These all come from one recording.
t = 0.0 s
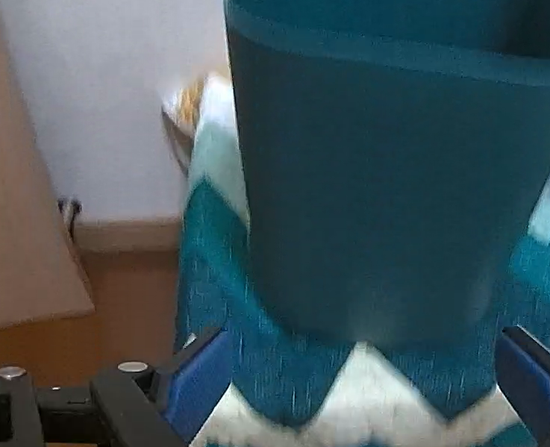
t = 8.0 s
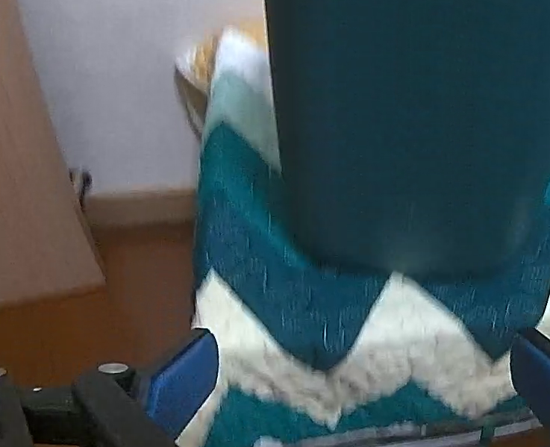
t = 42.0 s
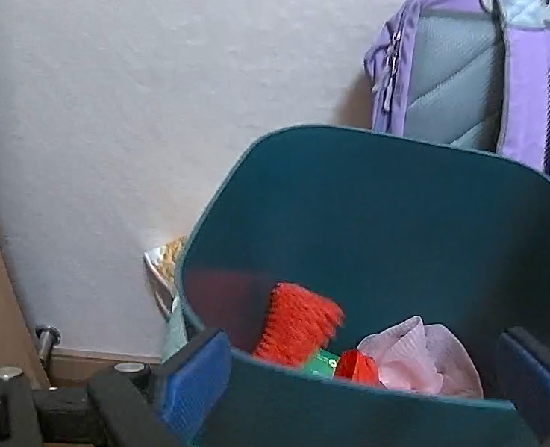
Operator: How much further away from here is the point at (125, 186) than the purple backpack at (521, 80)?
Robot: ~26.6 centimeters.
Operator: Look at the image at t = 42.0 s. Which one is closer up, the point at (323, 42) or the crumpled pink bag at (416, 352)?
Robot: The crumpled pink bag at (416, 352).
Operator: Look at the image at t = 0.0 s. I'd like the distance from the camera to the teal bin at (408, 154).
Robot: ~29.8 centimeters.
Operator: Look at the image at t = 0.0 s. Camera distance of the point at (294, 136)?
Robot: ~31.0 centimeters.
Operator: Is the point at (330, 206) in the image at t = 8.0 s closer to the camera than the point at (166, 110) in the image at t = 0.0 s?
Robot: Yes.
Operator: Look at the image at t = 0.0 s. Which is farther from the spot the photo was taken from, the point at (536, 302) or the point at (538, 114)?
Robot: The point at (536, 302).
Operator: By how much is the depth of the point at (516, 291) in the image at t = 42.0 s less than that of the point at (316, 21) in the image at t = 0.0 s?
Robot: 6.7 centimeters.
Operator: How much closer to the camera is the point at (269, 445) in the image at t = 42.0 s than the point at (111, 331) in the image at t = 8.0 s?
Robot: 59.2 centimeters.
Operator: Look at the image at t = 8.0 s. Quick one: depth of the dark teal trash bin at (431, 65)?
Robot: ~28.5 centimeters.
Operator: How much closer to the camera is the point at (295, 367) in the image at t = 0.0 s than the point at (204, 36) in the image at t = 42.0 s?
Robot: 15.0 centimeters.
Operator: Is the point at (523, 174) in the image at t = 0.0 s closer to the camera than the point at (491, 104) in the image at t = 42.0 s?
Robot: Yes.
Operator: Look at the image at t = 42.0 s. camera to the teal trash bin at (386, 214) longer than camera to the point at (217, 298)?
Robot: Yes.
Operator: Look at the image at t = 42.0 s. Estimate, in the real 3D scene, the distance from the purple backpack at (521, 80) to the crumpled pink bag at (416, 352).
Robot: ~26.2 centimeters.
